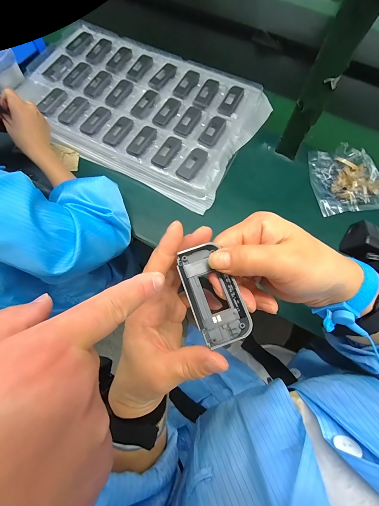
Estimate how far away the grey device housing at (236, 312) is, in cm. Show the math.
Endpoints: (194, 247), (233, 343)
Real span ≈ 7.8 cm
Span in pixels = √((233 − 194)² + (343 − 247)²) = 104 px
Focal length ≈ 240 px
Distance = focal length × real span / span in pixels = 240 × 7.8 / 104 = 18.0 cm
